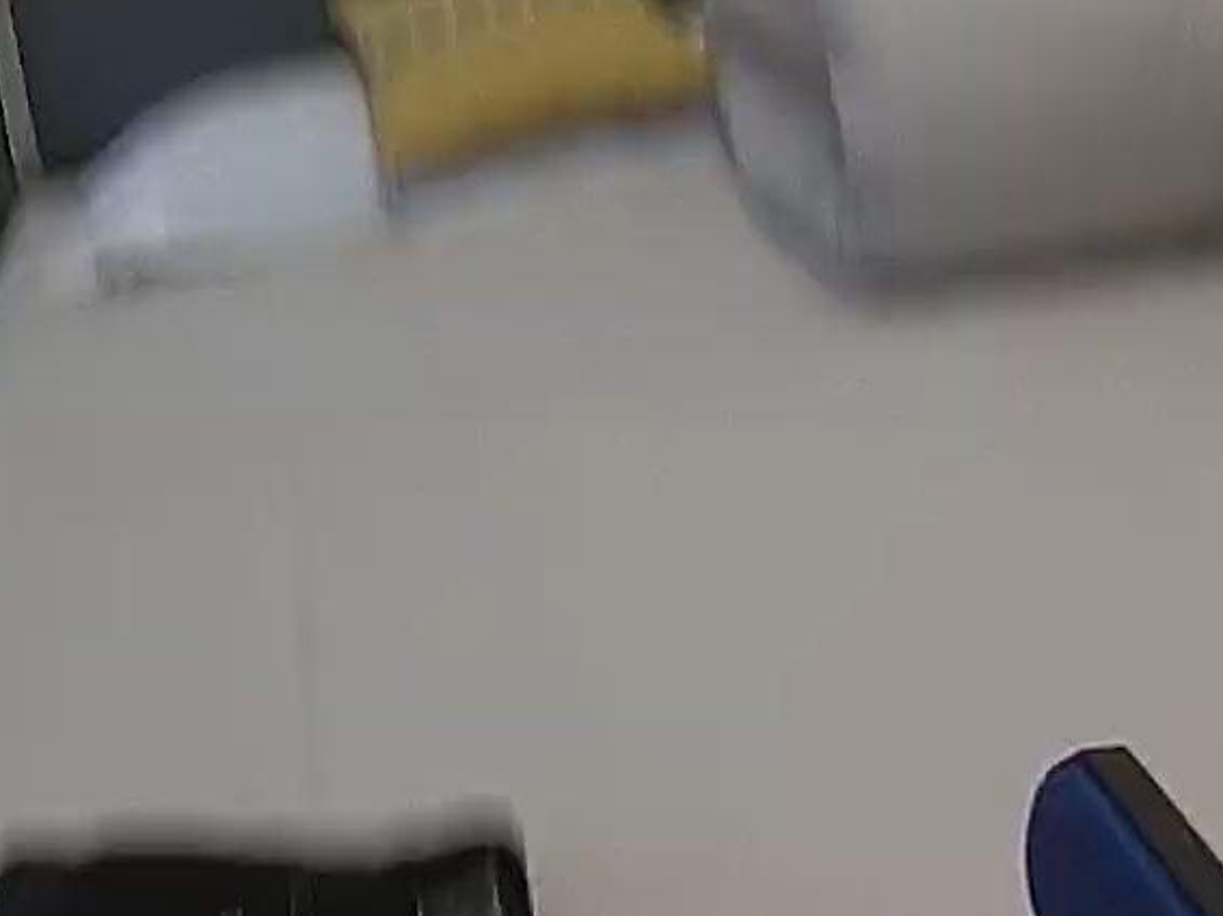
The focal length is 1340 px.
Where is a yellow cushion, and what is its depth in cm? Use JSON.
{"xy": [517, 37], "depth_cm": 179.2}
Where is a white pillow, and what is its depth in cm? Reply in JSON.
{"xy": [240, 173], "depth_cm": 176.5}
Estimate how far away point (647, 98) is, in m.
1.78
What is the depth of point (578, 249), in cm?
147.6
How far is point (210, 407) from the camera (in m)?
1.21
